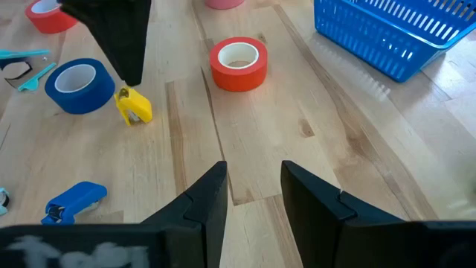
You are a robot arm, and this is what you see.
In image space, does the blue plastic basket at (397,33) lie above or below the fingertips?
above

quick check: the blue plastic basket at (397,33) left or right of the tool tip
right

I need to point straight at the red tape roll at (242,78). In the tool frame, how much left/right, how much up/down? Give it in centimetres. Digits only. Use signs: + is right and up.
(-0.5, 2.2)

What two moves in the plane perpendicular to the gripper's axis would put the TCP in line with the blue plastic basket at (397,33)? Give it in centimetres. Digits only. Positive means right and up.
(13.4, 6.4)

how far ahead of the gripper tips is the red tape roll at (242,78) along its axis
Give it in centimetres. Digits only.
14.9

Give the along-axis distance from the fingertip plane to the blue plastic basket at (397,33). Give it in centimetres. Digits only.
13.8

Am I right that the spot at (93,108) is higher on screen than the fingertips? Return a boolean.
true

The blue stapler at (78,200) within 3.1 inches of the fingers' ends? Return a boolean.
false

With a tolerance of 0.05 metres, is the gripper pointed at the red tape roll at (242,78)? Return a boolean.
true

